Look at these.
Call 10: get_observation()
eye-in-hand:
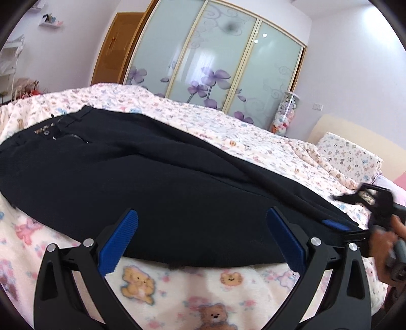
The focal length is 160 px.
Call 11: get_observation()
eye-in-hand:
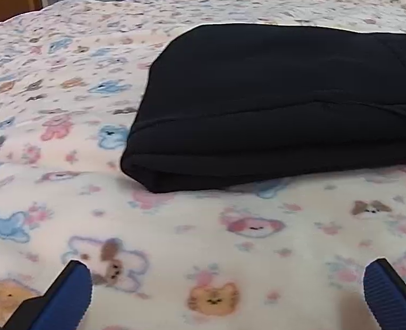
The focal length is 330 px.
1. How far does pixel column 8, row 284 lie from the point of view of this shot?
about 12.6 centimeters
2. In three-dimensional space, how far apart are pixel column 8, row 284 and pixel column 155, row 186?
about 9.9 centimeters
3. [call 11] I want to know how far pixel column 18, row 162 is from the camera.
about 23.4 centimeters
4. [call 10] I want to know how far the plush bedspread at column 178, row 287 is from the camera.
about 9.8 centimeters
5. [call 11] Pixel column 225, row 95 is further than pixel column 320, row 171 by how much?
about 3.4 centimeters
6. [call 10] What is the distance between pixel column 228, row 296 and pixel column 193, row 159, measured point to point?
about 23.2 centimeters
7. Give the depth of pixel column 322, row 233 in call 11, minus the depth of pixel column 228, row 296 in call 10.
4.7 centimeters
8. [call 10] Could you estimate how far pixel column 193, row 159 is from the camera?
about 28.9 centimeters
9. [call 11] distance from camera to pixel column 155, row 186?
about 19.2 centimeters
